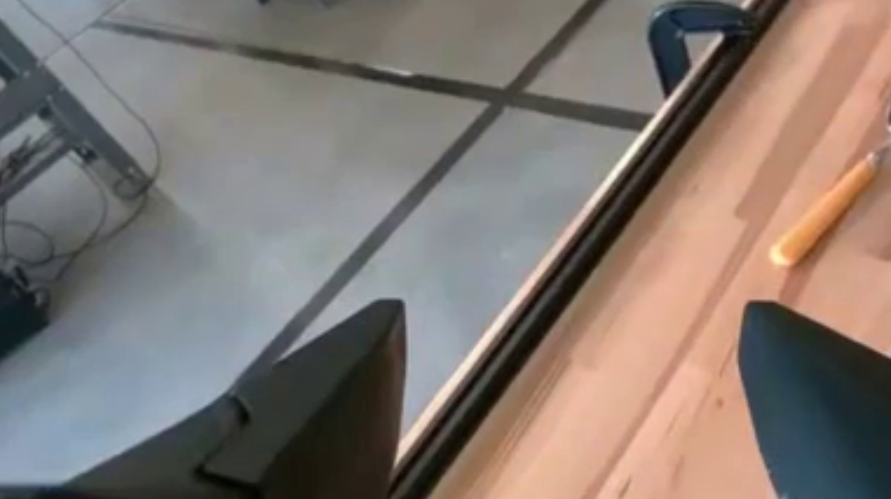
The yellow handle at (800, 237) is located 41.9 centimeters from the end effector's fingertips.
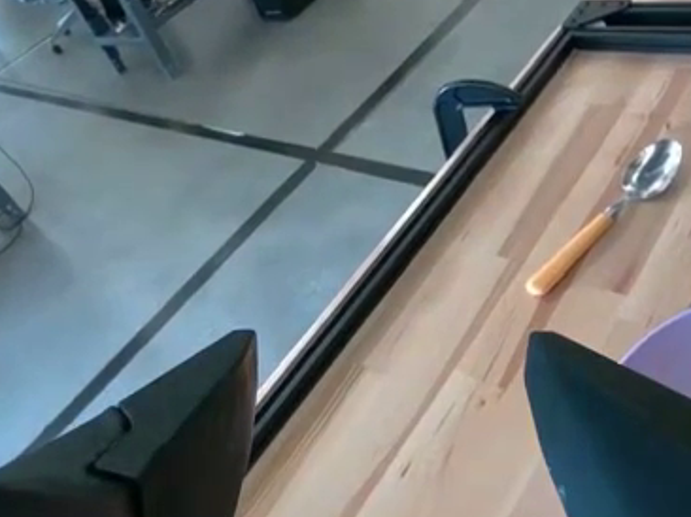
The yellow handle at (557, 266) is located 42.0 centimeters from the end effector's fingertips.
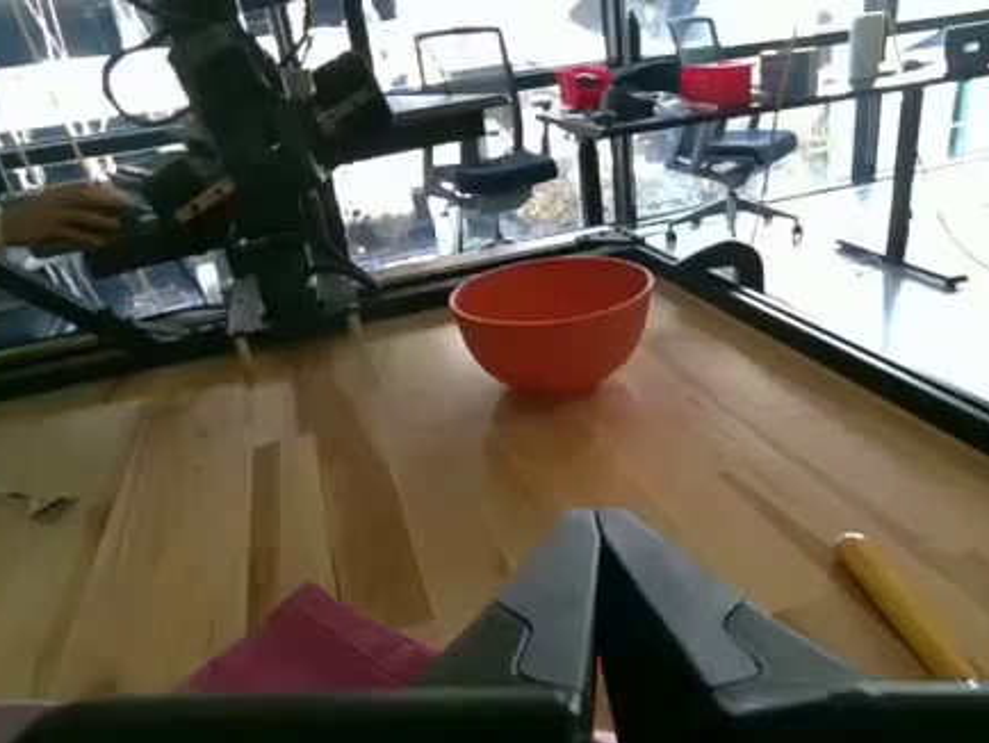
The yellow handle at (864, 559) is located 28.3 centimeters from the end effector's fingertips.
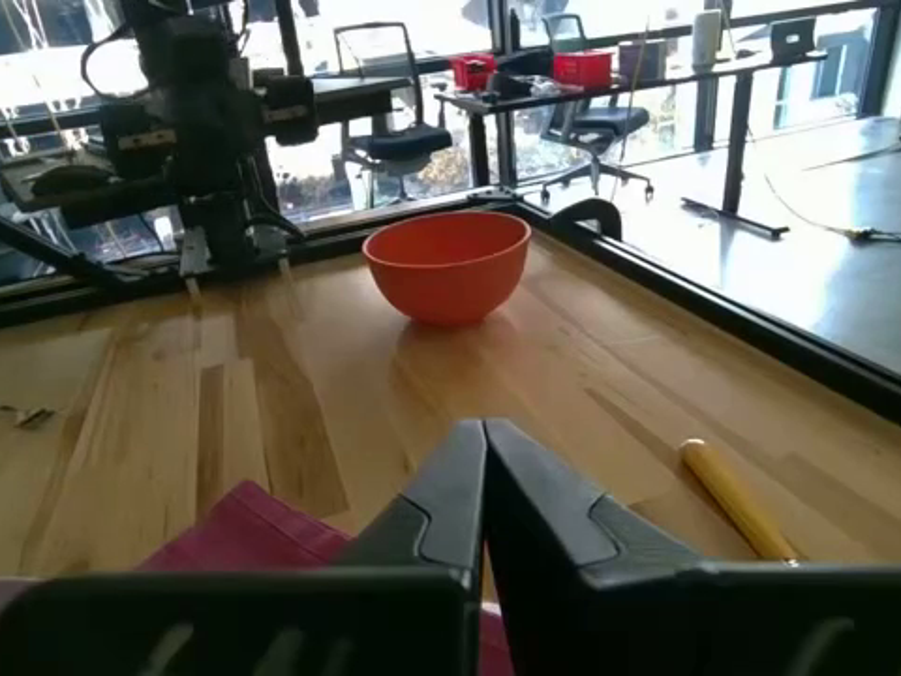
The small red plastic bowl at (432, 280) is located 38.9 centimeters from the end effector's fingertips.
